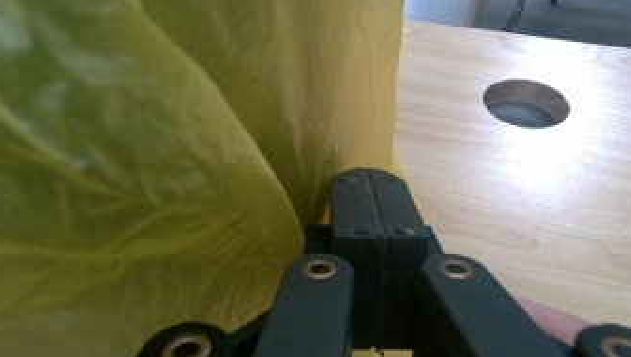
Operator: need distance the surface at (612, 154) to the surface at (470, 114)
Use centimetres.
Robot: They're about 7.8 centimetres apart.
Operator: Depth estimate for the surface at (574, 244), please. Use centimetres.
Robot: 18.1 centimetres from the camera.
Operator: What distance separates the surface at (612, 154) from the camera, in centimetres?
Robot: Its depth is about 21.5 centimetres.
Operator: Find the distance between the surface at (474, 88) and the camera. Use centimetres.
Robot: Approximately 26.6 centimetres.
